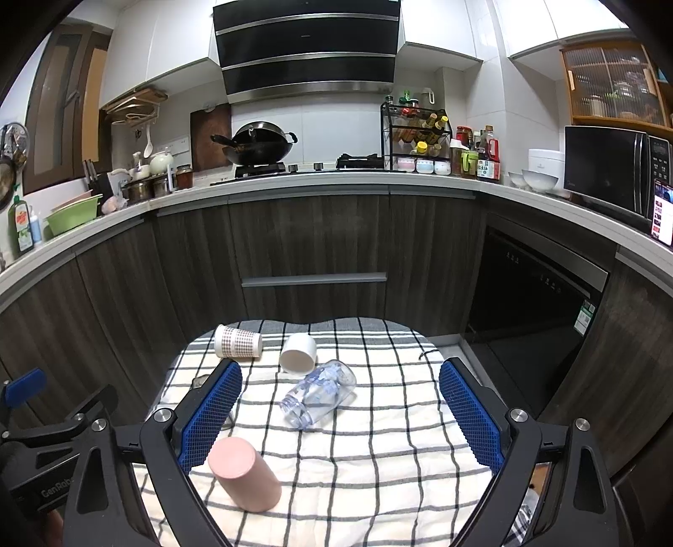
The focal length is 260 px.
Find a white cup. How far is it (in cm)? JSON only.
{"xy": [300, 352], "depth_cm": 45.5}
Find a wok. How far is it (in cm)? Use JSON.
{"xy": [260, 143], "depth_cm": 90.6}
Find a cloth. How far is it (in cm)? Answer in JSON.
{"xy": [386, 470], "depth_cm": 29.7}
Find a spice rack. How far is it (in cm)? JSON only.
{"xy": [391, 112], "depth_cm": 106.2}
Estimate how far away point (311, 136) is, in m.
1.248
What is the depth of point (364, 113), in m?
1.194
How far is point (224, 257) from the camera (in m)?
0.956
